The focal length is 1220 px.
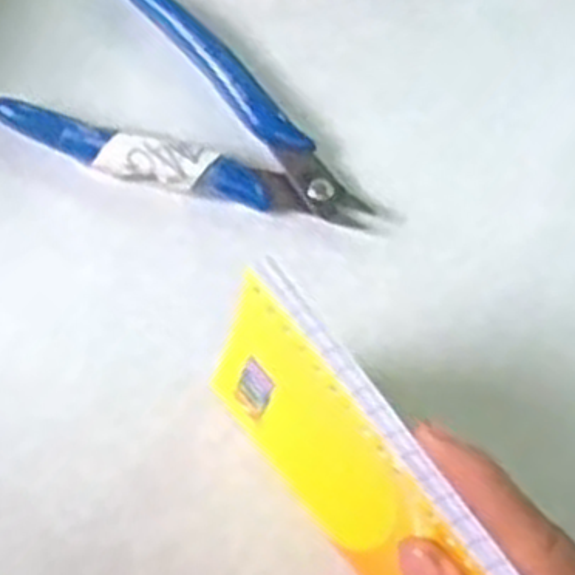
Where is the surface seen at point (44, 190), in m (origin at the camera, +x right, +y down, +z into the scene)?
(-0.080, -0.032, 0.396)

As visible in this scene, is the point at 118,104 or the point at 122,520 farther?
the point at 118,104

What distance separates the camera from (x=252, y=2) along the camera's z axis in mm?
421

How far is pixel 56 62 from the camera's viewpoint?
40.7 centimetres

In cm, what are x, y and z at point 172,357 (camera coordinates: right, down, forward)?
(-3.6, 2.2, 38.2)

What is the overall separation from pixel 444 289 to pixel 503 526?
0.388ft

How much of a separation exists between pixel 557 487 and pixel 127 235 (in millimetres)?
155

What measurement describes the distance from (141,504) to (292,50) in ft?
0.529

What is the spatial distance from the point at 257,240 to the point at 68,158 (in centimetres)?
6.7

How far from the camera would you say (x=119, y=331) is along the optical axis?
0.383 meters

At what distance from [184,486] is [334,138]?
0.406 ft

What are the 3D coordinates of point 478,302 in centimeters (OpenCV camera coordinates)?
(6.1, 0.4, 38.9)

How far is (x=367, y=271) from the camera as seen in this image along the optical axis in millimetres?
390

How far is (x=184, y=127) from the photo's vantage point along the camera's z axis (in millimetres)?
398

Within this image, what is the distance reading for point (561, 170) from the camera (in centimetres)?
40.7

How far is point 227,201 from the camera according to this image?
0.394m

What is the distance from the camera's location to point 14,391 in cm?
37.3

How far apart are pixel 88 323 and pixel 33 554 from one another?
0.072 meters

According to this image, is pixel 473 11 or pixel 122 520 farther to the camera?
pixel 473 11

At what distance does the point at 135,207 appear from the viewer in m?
0.394
